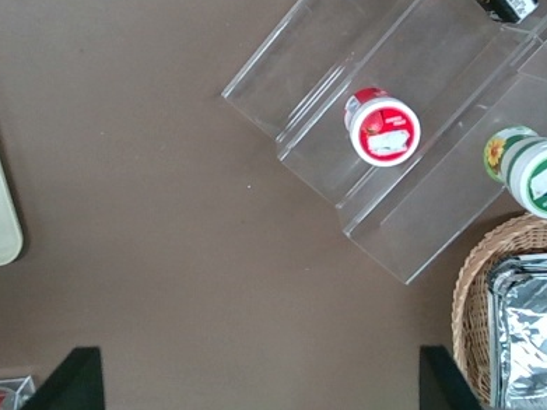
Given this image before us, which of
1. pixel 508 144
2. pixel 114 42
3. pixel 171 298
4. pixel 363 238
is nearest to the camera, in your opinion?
pixel 508 144

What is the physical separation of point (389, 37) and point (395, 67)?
3.3 centimetres

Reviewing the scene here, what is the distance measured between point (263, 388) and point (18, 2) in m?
0.525

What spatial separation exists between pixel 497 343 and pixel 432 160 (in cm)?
21.1

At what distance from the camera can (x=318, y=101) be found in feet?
1.910

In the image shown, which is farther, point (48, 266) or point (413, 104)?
point (48, 266)

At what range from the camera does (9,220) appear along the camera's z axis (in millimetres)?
642

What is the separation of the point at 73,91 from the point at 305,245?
306 mm

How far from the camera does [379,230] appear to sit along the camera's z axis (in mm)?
616

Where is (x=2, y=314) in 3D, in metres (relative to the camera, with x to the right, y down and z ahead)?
(-0.321, 0.128, 0.692)

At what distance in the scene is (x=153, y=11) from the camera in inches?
22.07

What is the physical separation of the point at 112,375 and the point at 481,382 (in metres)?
0.442

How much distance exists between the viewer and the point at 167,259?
660mm

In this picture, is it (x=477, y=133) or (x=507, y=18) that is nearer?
(x=507, y=18)

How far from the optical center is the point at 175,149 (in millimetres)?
613

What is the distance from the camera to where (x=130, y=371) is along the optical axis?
0.714 meters

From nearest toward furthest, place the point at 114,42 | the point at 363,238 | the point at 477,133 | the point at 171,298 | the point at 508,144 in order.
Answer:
the point at 508,144 < the point at 477,133 < the point at 114,42 < the point at 363,238 < the point at 171,298

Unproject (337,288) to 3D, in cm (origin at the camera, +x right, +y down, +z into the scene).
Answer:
(7.7, 10.0, 67.2)

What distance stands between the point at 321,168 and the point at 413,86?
0.134 meters

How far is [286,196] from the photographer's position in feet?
2.066

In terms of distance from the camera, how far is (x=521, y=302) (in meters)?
0.598

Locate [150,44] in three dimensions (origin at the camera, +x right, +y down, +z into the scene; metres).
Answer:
(-0.128, -0.168, 0.573)

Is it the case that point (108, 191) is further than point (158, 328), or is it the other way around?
point (158, 328)
